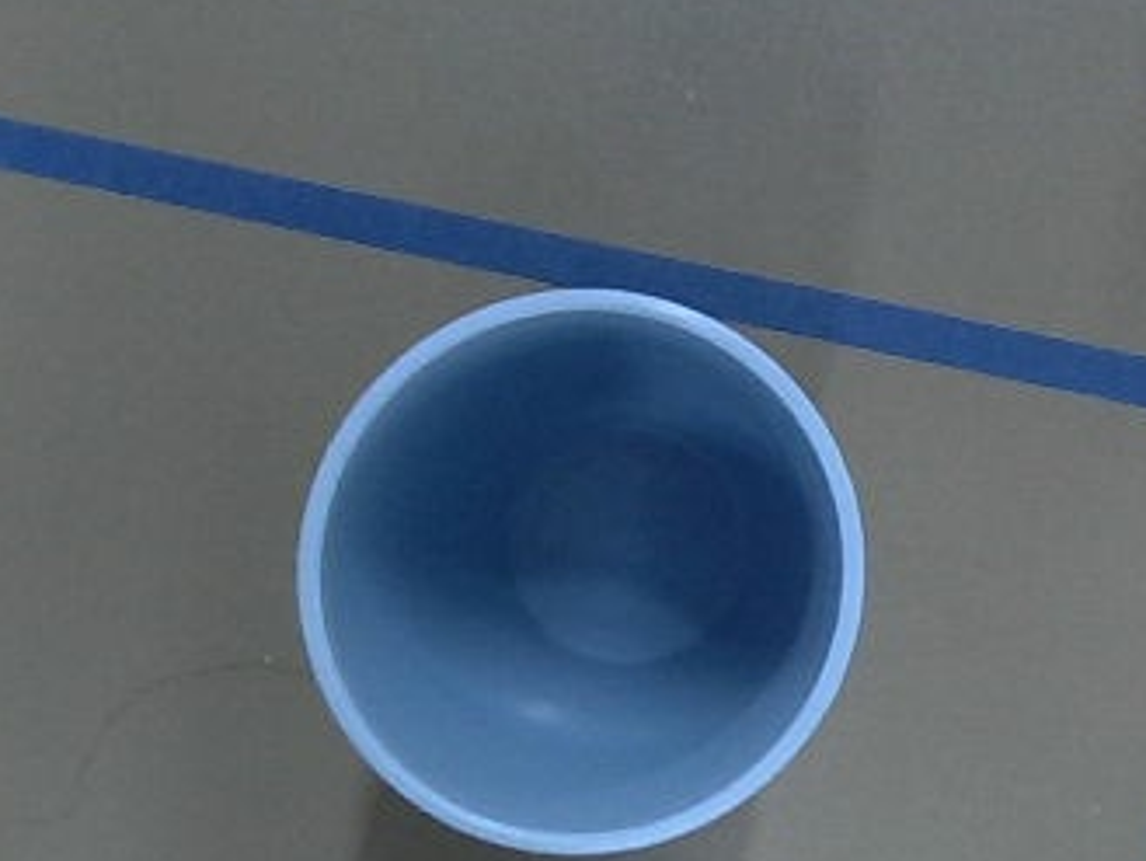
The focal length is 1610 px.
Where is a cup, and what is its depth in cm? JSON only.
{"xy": [579, 549], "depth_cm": 32.8}
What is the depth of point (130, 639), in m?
0.331
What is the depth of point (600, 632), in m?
0.329
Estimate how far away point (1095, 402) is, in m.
0.330
